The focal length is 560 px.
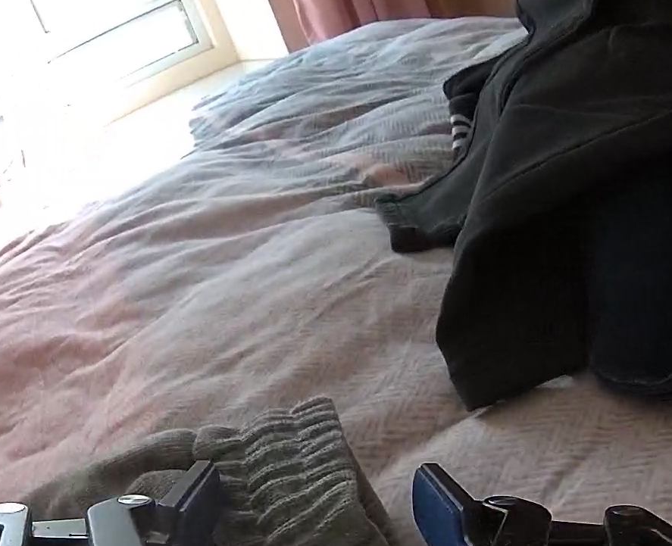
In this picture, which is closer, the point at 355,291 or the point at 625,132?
the point at 625,132

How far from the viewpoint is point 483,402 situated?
0.821ft

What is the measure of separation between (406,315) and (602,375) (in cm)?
12.7

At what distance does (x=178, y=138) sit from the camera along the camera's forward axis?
1.05 m

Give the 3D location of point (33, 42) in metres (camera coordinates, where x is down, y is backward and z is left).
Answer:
(-1.107, -2.177, 1.367)

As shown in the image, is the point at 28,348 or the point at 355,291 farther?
the point at 28,348

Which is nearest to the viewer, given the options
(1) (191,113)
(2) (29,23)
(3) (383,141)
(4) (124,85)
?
(3) (383,141)

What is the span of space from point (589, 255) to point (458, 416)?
101 millimetres

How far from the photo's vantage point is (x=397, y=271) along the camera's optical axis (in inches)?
14.44

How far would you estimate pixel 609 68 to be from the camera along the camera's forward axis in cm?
28.8

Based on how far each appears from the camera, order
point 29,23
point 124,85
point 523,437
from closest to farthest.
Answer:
point 523,437 → point 29,23 → point 124,85

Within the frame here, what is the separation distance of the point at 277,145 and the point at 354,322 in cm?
49.0

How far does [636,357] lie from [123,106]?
107.57 inches

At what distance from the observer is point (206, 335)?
375mm

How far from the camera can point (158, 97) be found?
258.7 centimetres

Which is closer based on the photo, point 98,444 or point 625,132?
point 625,132

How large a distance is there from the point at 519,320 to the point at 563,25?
0.22 m

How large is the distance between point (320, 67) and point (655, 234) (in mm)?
980

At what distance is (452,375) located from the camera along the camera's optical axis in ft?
0.84

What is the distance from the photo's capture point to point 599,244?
9.90 inches

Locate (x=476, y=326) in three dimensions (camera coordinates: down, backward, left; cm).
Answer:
(2.4, -25.8, -6.6)

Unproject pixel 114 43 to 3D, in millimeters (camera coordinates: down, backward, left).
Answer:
(-1141, -2431, 1056)

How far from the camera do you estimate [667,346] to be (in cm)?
21.2
